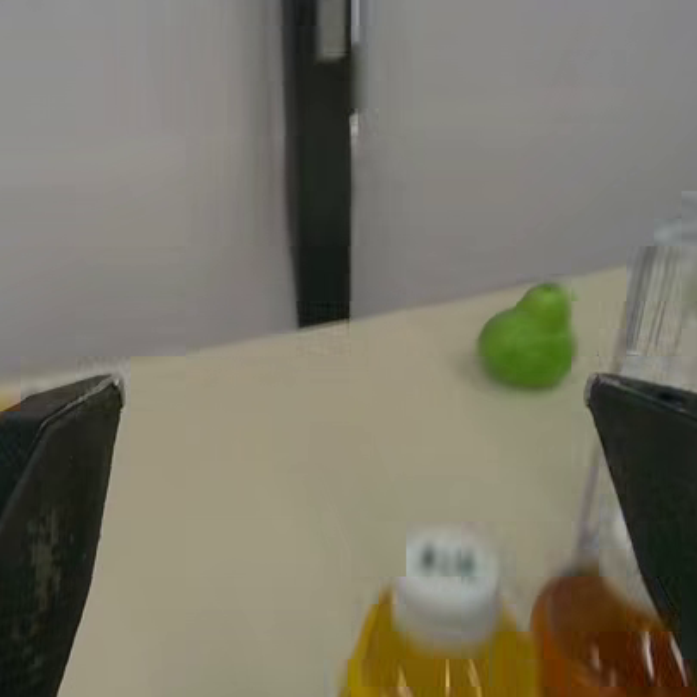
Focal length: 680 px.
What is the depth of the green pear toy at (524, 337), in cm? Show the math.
Physical span: about 7.2 cm
Edges: (478, 343), (572, 332)
Span in the image = sqrt((572 - 478)^2 + (343 - 332)^2) = 95 px
Depth = focal length * physical span / span in the image = 680 * 7.2 / 95 = 51.5 cm
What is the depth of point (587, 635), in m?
0.205
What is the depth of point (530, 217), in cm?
85.5
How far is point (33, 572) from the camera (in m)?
0.067
